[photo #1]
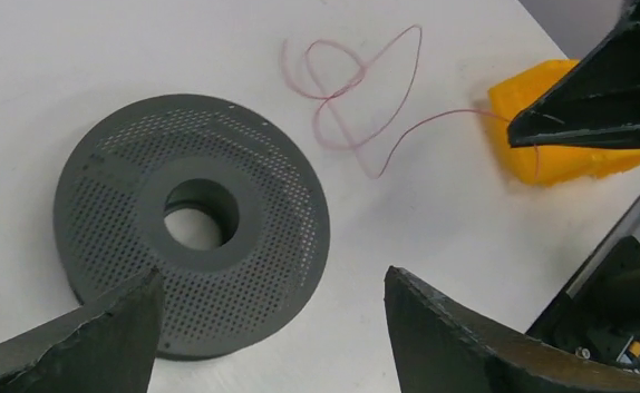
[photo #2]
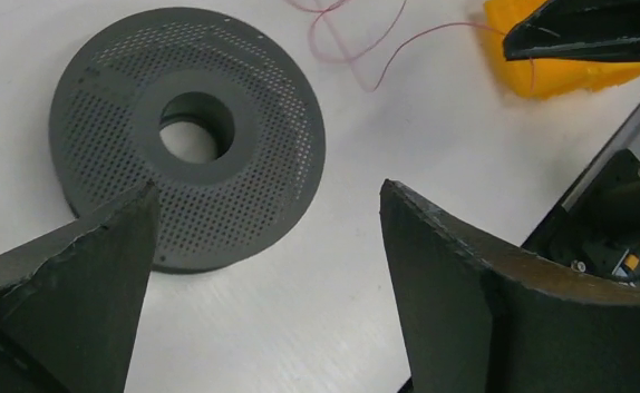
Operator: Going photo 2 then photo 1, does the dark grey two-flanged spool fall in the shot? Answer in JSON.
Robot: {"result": "yes"}
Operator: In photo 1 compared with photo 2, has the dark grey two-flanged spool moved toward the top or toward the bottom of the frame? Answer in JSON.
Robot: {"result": "toward the bottom"}
